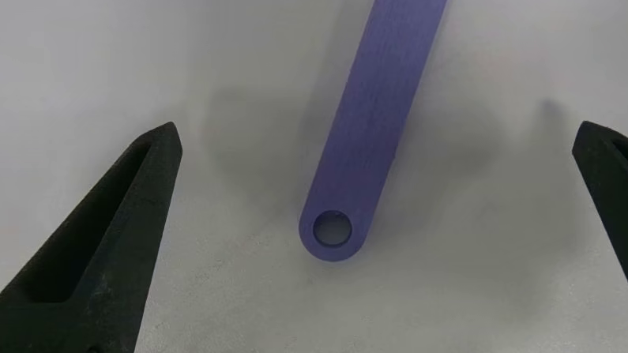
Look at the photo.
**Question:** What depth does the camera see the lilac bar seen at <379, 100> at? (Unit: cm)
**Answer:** 13.4

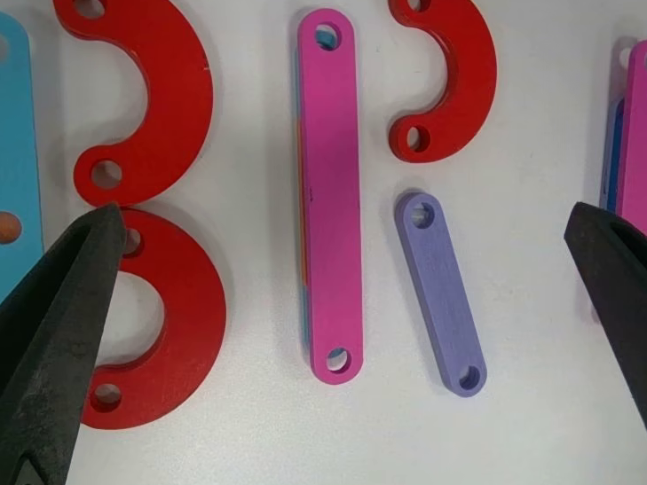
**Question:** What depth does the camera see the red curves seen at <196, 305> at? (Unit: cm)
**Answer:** 18.8

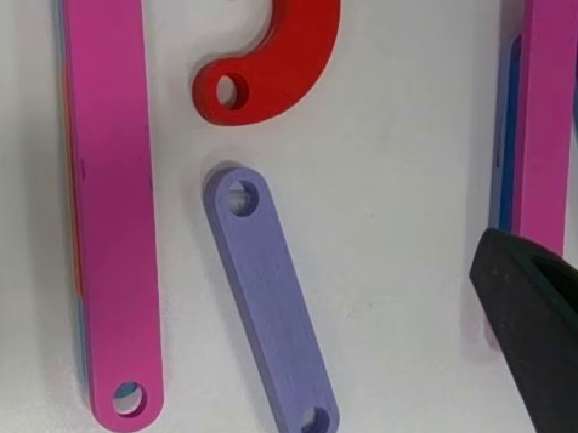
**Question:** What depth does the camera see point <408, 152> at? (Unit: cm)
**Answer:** 25.9

